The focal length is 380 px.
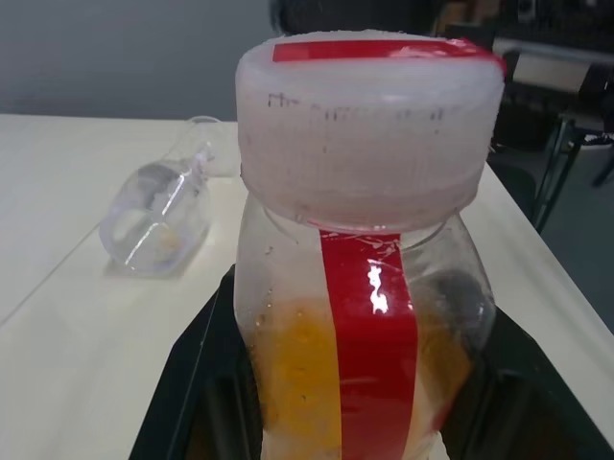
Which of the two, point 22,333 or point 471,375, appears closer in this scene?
point 471,375

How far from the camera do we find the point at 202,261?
0.30 m

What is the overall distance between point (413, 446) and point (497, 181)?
0.42 meters

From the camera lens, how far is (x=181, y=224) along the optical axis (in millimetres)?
322

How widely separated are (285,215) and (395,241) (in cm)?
1.8

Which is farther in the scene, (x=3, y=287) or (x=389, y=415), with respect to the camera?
(x=3, y=287)

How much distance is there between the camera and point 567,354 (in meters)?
0.23

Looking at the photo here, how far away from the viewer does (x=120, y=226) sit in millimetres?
307

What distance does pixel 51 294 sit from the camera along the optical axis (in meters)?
0.27

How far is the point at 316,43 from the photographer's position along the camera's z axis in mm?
62

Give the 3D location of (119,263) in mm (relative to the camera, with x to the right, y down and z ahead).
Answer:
(-150, 27, 298)

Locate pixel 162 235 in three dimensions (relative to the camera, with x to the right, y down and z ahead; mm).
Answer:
(-120, 5, 312)

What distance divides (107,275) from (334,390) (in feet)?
0.91

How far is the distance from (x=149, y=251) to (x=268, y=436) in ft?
0.87

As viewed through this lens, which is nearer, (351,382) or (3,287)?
(351,382)

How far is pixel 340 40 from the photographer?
0.202 feet

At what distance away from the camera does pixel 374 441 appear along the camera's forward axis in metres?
0.07

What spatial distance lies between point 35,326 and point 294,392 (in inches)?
10.19

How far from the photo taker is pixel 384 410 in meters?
0.06

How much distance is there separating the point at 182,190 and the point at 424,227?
289mm

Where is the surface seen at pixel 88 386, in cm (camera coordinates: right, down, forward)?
(-12.3, 8.8, 21.0)
